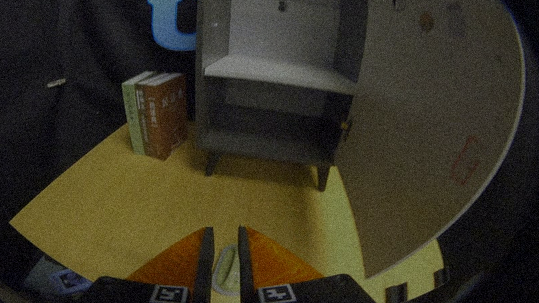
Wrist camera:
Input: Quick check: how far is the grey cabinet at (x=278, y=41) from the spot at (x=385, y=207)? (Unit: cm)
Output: Approximately 61.4 centimetres.
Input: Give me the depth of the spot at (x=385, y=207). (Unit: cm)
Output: Approximately 27.8 centimetres.
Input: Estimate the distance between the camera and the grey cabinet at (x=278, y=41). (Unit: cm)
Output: Approximately 62.4 centimetres.
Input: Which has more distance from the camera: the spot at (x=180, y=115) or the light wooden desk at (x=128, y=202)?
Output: The spot at (x=180, y=115).
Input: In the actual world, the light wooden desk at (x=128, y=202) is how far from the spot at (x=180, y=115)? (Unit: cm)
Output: Approximately 35.2 centimetres.
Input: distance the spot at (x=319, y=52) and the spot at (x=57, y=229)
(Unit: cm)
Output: Approximately 95.5 centimetres.
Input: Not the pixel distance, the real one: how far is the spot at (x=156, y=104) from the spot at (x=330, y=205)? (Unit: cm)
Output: Approximately 55.0 centimetres.
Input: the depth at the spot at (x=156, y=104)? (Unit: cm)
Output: Approximately 51.4 centimetres.
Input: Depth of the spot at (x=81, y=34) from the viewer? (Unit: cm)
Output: Approximately 57.2 centimetres.
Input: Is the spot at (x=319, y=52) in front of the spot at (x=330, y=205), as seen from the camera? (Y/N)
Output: N.
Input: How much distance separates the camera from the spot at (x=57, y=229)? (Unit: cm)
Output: Approximately 31.1 centimetres.
